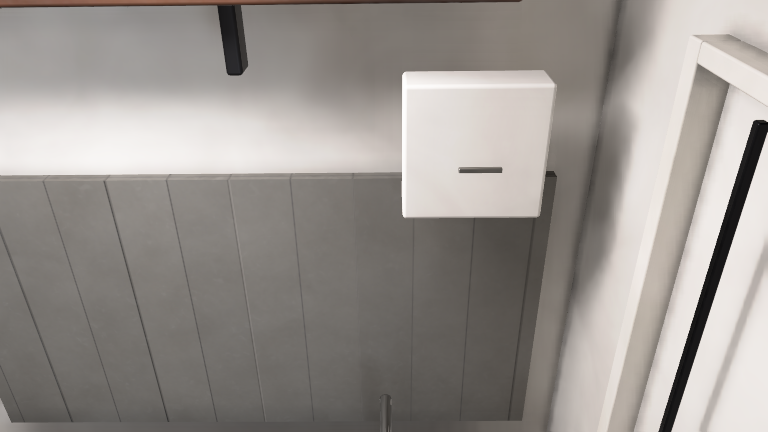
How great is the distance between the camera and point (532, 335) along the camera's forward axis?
6.694 ft

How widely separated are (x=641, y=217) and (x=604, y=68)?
1.512 feet

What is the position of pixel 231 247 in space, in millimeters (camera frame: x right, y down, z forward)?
(-471, 97, 1873)

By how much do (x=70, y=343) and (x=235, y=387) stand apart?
576 mm

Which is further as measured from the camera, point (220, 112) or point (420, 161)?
point (220, 112)

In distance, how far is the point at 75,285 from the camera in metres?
1.948

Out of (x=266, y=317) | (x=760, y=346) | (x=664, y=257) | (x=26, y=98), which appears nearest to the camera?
(x=760, y=346)

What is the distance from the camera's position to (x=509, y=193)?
1.505m

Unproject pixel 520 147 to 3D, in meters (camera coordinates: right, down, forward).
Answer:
(0.325, -0.163, 1.444)

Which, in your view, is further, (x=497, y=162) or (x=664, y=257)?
(x=497, y=162)

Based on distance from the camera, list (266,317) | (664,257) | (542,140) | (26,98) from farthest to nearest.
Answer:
1. (266,317)
2. (26,98)
3. (542,140)
4. (664,257)

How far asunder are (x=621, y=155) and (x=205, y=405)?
5.421 ft

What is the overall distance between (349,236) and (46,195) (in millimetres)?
900

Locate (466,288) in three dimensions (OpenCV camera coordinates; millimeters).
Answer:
(265, 233, 1946)

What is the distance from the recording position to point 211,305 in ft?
6.513

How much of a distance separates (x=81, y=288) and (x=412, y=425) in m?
1.310

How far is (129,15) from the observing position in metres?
1.618

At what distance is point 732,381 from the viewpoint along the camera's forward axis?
3.569 ft

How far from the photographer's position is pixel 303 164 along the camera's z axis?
183.2 centimetres

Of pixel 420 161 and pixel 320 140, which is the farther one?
pixel 320 140

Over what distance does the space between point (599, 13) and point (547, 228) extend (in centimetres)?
62.2

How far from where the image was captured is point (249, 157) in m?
1.821

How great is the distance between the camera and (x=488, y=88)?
4.506ft
